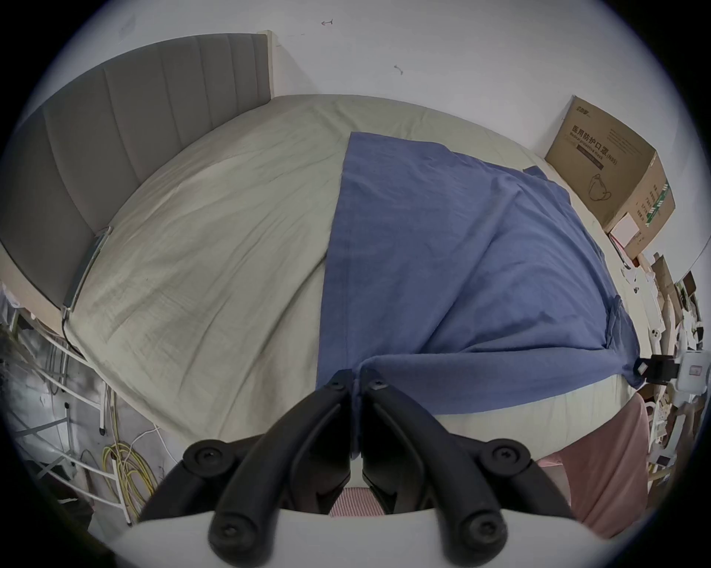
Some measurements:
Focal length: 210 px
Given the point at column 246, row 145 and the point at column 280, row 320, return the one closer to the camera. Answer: That would be the point at column 280, row 320.
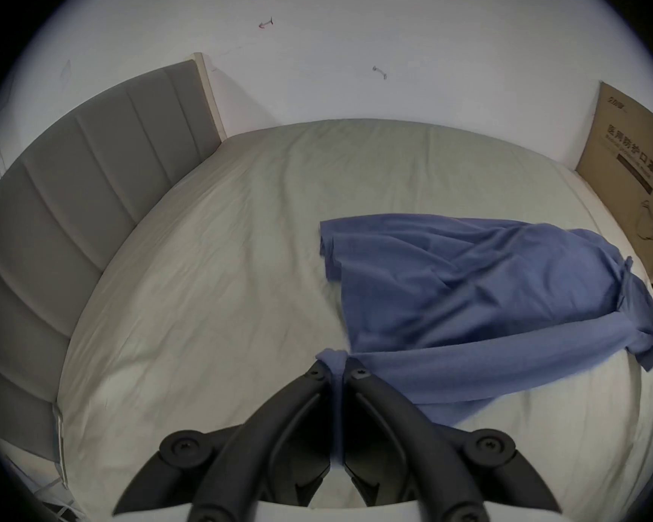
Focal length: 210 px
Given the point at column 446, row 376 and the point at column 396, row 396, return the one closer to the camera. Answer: That would be the point at column 396, row 396.
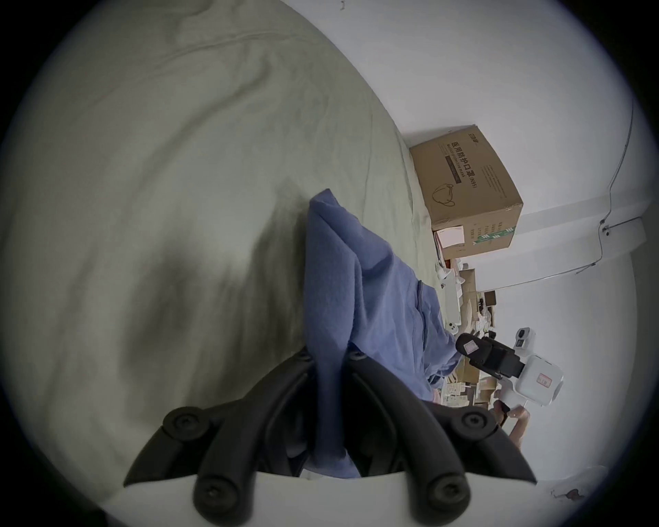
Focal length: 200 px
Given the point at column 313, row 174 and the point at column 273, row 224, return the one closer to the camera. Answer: That would be the point at column 273, row 224.
